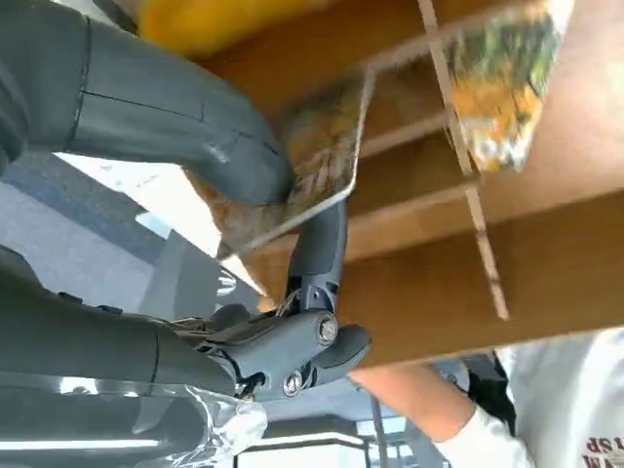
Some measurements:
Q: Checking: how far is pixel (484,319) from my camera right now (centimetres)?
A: 22.1 centimetres
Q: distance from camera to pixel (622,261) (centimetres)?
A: 20.6 centimetres
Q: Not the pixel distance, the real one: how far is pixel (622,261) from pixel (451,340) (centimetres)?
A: 8.6 centimetres
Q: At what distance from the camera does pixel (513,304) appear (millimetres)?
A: 218 millimetres
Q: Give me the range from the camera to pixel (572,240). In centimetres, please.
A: 22.1 centimetres
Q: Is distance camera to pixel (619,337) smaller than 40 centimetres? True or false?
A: False
